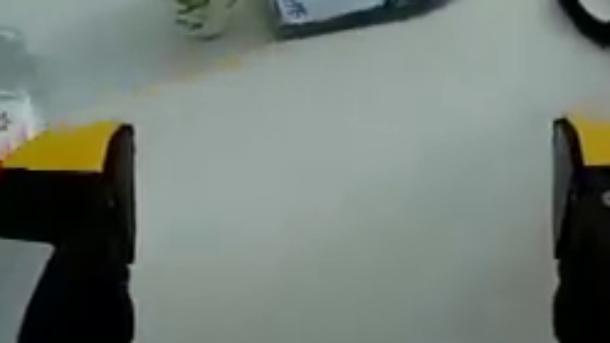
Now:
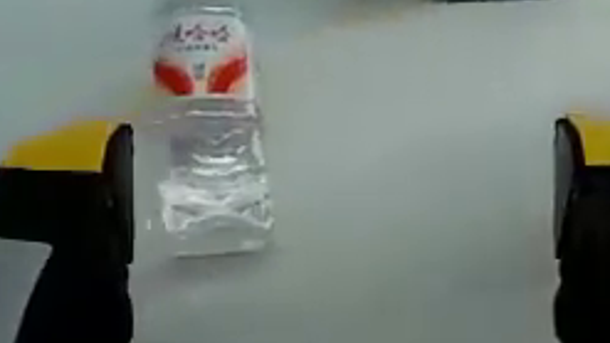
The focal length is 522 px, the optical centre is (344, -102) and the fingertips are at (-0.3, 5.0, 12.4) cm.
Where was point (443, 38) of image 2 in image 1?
[292, 81]
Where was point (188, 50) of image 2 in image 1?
out of view
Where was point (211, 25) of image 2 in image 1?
out of view
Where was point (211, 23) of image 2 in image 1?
out of view
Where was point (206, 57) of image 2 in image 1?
out of view
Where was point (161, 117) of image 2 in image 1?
out of view
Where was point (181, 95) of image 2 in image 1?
out of view
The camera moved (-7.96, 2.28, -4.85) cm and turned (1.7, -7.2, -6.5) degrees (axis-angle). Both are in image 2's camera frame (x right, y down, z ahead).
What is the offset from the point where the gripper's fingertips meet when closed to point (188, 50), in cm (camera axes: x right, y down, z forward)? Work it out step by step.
In image 1: out of view, so can't triangulate
Depth by eye: about 23.3 cm
Right of the camera: about -7.4 cm
Down from the camera: about 7.2 cm
From the fingertips = (right, down, depth) - fingertips = (-7.4, 7.2, 23.3) - (-0.3, 5.0, 12.4) = (-7.1, 2.2, 10.9) cm
Would closing now pinch that exact spot? no
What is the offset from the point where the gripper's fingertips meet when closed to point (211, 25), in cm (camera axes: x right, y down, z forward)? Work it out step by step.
In image 1: out of view, so can't triangulate
Depth by eye: about 24.8 cm
Right of the camera: about -6.6 cm
Down from the camera: about 6.3 cm
From the fingertips = (right, down, depth) - fingertips = (-6.6, 6.3, 24.8) - (-0.3, 5.0, 12.4) = (-6.3, 1.3, 12.4) cm
Would closing now pinch that exact spot? no
